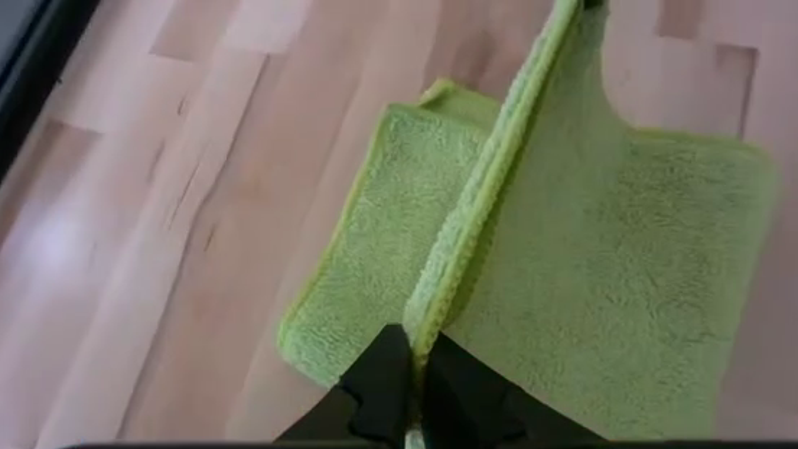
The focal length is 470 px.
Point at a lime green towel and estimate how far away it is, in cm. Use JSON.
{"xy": [551, 231], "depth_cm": 18.1}
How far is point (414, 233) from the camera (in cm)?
20.1
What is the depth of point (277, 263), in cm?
22.3
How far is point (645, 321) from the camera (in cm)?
17.4
